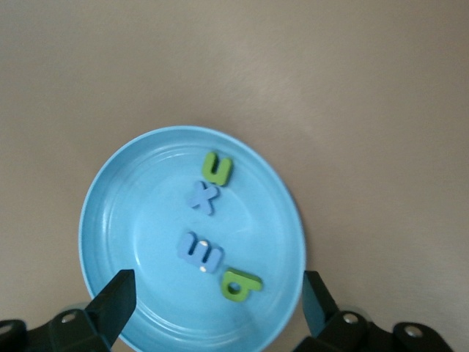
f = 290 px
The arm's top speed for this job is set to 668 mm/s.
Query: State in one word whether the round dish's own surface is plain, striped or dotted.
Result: Plain
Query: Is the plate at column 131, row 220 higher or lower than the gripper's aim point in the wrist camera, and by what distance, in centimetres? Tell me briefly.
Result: Looks like 1.5 cm up.
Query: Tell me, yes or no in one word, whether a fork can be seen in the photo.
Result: No
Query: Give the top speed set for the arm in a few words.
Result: 668 mm/s
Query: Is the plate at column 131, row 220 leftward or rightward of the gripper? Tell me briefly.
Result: Pretty sure it's left.
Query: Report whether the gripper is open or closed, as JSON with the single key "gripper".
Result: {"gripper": "open"}
